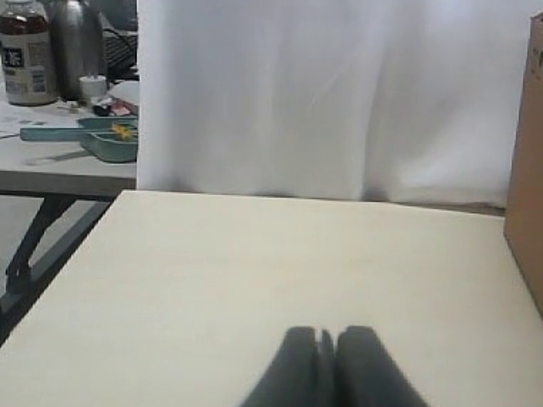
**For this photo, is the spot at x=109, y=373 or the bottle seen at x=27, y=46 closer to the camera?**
the spot at x=109, y=373

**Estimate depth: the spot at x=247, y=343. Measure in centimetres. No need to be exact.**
50cm

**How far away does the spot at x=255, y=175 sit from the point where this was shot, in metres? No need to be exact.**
0.73m

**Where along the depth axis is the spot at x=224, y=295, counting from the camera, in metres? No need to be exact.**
0.56m

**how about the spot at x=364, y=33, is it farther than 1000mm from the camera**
nope

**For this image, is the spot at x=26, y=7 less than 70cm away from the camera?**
nope

